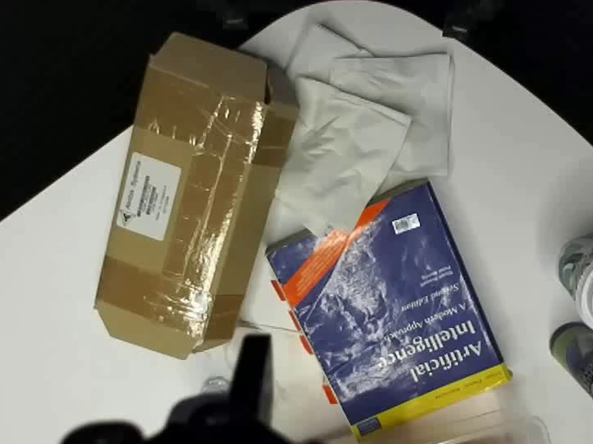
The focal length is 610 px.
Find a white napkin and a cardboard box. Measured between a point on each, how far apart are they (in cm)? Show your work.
White napkin: at (350, 132), depth ≈ 60.5 cm
Cardboard box: at (218, 99), depth ≈ 55.8 cm
Gap in the image plane ≈ 12.5 cm
Depth gap = 60.5 − 55.8 = 4.7 cm
Distance = √(gap in the image plane² + depth gap²) = √(12.5² + 4.7²) = 13.4 cm
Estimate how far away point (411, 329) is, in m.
0.645
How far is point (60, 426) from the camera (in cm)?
73.1
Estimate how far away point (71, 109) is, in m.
1.374
